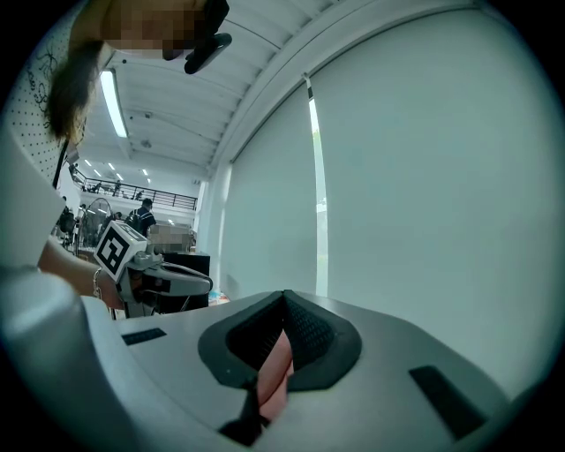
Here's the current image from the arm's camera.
Question: Estimate, in the real 3D scene, the distance from the point at 193,114 to the point at 358,206. Roughly is fine.
Answer: Roughly 240 cm

Question: Work out which of the point at 373,258 and the point at 238,104 is closer to the camera.
Answer: The point at 373,258

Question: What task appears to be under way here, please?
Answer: Someone seems to be using hand-held grippers to handle a pink object, though the exact task isn't clear.

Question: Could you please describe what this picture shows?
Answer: A fisheye view from a gripper shows a pink object at a dark opening in the grey device, with a person beside it, a cube bearing a black-and-white marker, and large pale window blinds in a bright, high-ceilinged room.

Question: what depth is the point at 219,192 at
Roughly is fine.
Answer: Roughly 203 cm

Question: Which lies at a shorter distance from the camera: the wall near 269,207 or the point at 358,206?
Answer: The point at 358,206

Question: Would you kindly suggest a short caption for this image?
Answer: Gripper's-eye view of a bright workspace

